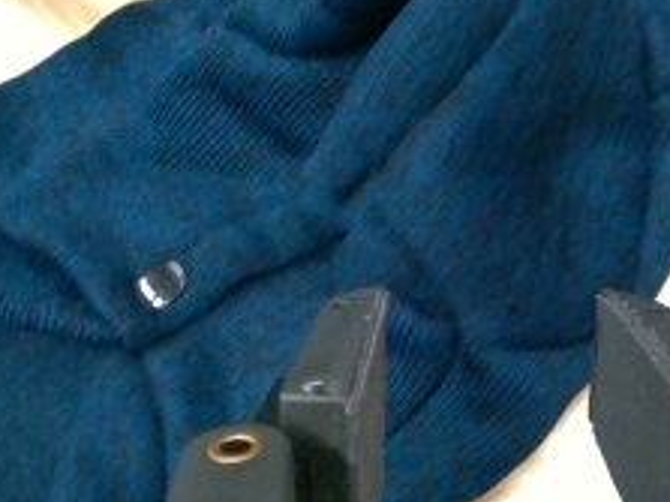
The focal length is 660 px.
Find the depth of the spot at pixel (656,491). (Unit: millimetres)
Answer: 73 mm
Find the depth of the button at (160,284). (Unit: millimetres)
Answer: 173 mm
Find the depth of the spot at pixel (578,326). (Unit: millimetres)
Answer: 154 mm
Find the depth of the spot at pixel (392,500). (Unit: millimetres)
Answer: 145 mm
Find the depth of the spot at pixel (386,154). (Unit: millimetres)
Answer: 174 mm
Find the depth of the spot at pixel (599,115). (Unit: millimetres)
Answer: 164 mm
